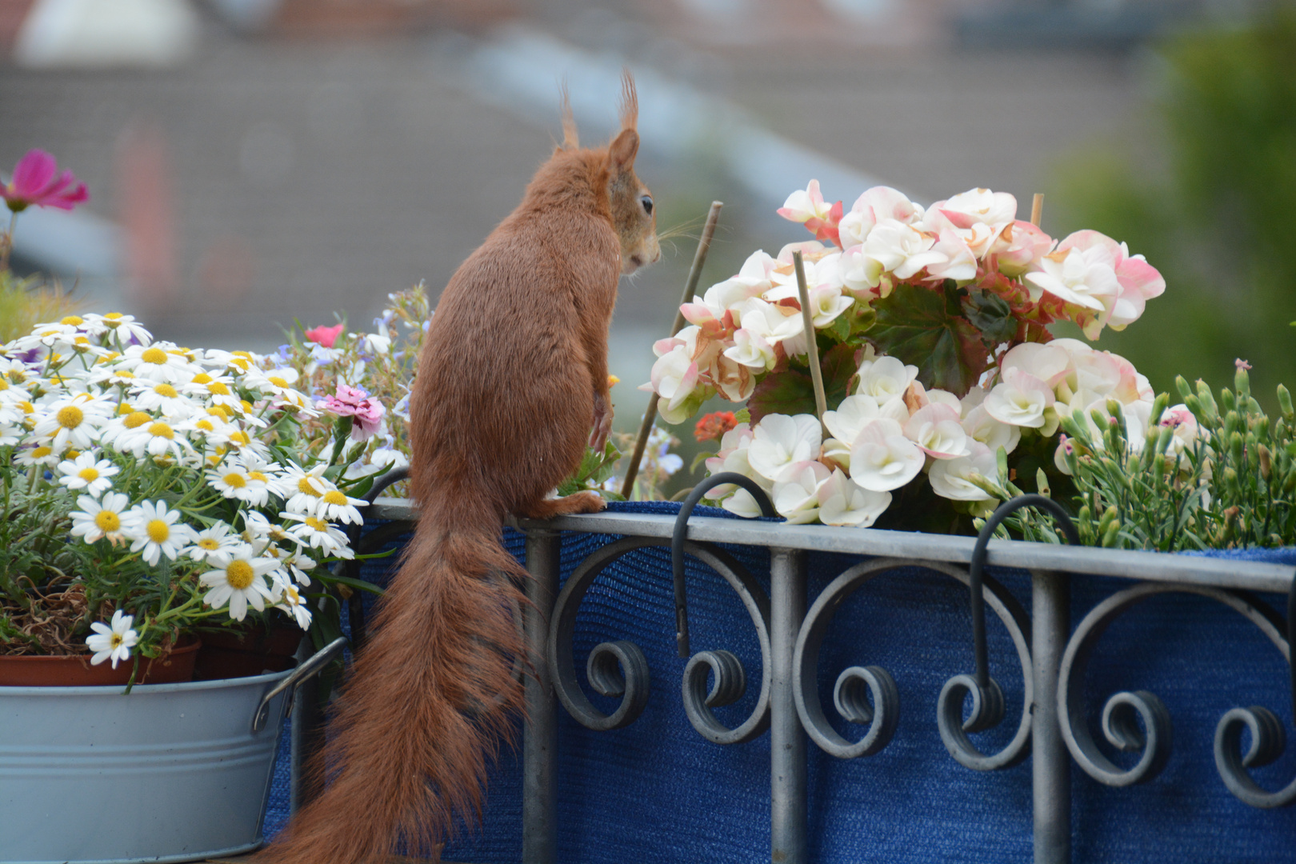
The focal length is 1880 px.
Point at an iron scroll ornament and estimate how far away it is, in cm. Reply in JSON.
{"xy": [886, 686], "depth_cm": 99.6}
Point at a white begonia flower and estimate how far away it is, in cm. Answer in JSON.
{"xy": [884, 456], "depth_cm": 102.7}
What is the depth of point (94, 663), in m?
1.058
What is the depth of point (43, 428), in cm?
109.0
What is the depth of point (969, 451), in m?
1.034
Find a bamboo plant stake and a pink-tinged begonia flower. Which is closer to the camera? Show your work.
Bamboo plant stake: pixel (673, 330), depth ≈ 122.9 cm
Pink-tinged begonia flower: pixel (1126, 276), depth ≈ 109.9 cm
Depths: 109.9 < 122.9
Closer: pink-tinged begonia flower
